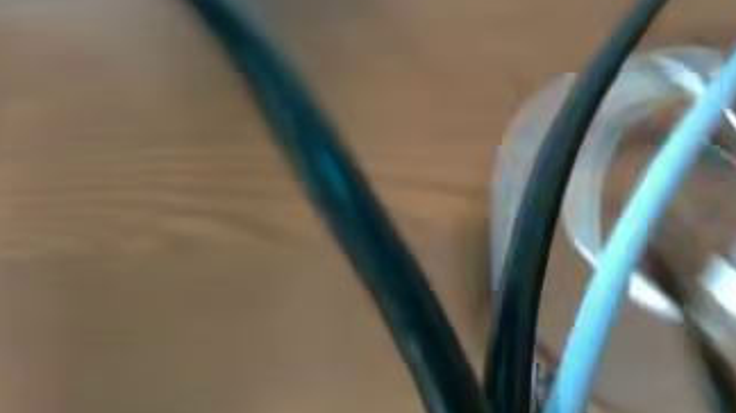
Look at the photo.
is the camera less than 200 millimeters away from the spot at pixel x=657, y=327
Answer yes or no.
no
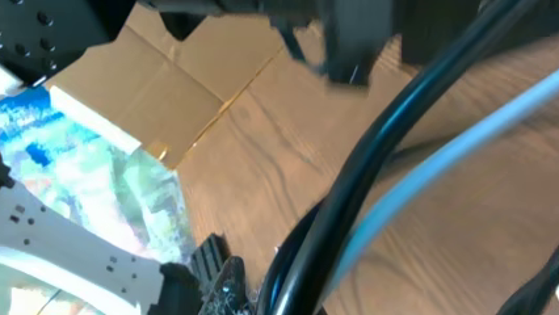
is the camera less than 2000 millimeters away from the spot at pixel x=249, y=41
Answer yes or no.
yes
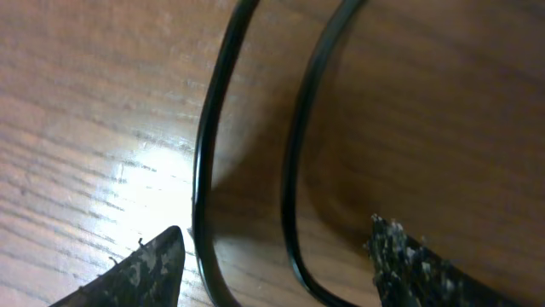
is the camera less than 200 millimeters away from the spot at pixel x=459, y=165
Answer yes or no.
yes
